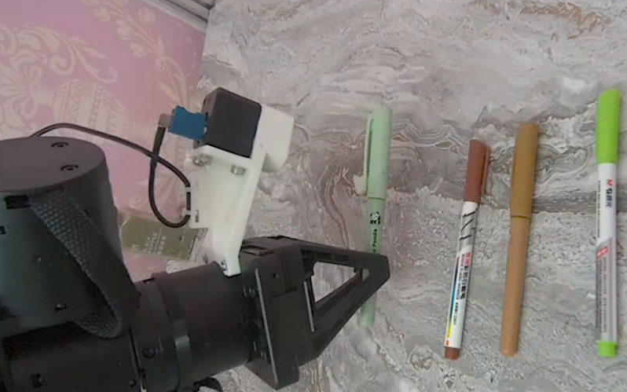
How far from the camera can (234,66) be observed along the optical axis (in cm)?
72.7

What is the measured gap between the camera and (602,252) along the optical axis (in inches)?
10.38

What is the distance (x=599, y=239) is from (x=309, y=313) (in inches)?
6.57

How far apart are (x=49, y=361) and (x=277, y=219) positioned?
1.040 feet

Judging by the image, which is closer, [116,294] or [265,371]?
[116,294]

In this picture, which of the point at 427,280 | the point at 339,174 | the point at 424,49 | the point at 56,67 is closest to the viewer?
the point at 427,280

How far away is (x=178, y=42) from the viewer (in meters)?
0.883

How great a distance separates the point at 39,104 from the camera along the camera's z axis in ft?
2.482

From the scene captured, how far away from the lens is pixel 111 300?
25.0cm

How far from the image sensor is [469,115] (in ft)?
1.244

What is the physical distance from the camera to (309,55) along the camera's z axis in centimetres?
58.2

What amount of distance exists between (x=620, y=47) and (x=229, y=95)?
0.229 meters

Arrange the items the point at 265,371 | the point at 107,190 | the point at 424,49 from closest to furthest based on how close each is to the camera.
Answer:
the point at 107,190 < the point at 265,371 < the point at 424,49

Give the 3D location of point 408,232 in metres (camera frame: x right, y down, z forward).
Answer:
(0.076, 0.027, 0.402)

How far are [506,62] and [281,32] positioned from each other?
1.120ft

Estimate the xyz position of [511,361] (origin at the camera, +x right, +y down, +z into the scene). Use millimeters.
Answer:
(122, 95, 303)

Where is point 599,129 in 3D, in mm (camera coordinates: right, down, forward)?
(165, -36, 283)

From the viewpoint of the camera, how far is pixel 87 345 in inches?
10.27

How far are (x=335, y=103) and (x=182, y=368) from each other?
1.013 feet

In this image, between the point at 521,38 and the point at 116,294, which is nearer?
the point at 116,294

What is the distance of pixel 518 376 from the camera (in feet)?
0.974

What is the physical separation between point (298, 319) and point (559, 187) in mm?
173

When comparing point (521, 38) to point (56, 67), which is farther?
point (56, 67)
